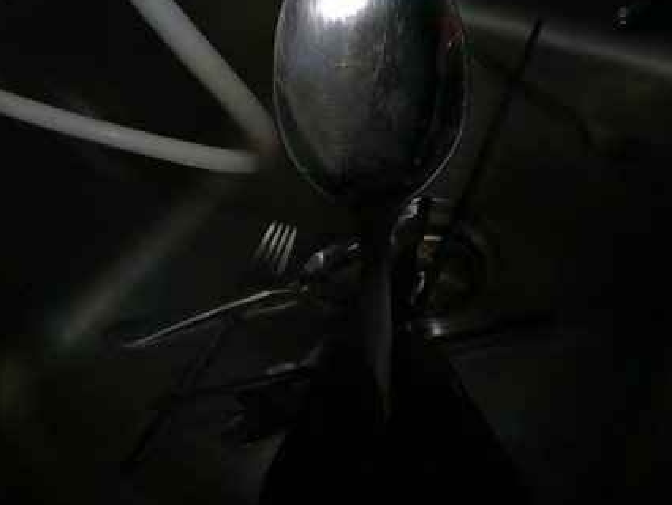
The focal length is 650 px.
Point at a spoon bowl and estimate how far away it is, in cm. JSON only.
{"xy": [372, 49], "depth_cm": 11.8}
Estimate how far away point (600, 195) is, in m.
0.399
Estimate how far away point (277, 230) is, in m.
0.414
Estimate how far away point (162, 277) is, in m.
0.398
